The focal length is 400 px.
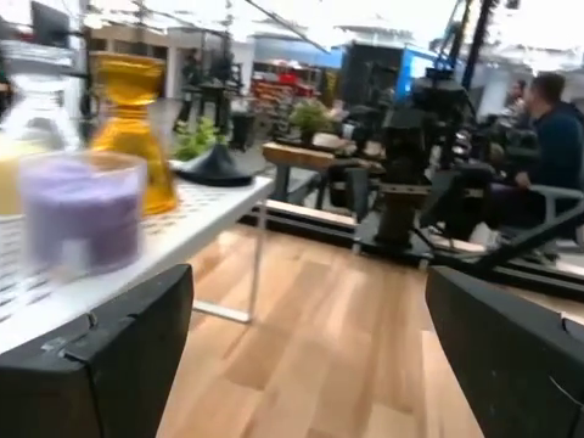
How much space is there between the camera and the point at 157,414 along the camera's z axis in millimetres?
83

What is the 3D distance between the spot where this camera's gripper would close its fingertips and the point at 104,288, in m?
0.091

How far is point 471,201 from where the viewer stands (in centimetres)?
46.2

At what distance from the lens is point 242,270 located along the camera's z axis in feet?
1.736

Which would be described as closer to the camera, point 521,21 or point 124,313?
point 124,313

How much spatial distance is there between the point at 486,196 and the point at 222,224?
333 millimetres

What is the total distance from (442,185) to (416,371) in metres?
0.201

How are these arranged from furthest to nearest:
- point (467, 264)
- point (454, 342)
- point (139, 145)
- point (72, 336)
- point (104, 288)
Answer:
1. point (467, 264)
2. point (139, 145)
3. point (104, 288)
4. point (454, 342)
5. point (72, 336)

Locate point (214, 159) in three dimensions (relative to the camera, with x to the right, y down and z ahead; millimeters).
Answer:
(-68, -52, 345)

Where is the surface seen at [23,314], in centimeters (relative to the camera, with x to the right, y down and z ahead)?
(-8.9, 3.2, 12.6)

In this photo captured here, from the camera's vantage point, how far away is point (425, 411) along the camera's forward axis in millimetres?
330

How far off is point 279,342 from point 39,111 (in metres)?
0.283

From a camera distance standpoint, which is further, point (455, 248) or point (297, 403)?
point (455, 248)

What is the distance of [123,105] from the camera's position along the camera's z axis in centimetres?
23.1

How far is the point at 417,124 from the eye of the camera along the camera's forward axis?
0.472 metres

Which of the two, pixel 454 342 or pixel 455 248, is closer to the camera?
pixel 454 342

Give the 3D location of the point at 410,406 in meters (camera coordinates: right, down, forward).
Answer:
(0.100, 0.159, 0.333)

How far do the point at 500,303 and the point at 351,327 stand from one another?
14.62 inches

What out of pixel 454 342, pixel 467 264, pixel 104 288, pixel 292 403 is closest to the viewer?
pixel 454 342

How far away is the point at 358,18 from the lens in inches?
109.58

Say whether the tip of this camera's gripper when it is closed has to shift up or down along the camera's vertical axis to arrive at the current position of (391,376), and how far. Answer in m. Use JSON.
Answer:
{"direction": "down", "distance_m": 0.127}

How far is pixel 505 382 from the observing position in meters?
0.077

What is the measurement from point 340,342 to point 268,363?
86 mm

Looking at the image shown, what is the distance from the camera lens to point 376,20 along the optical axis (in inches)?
108.80

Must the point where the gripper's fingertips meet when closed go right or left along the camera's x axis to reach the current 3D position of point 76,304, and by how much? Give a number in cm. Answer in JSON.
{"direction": "left", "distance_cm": 8.4}

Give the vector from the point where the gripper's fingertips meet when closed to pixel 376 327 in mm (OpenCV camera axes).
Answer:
(89, 103, 336)

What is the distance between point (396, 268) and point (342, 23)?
2.644 metres
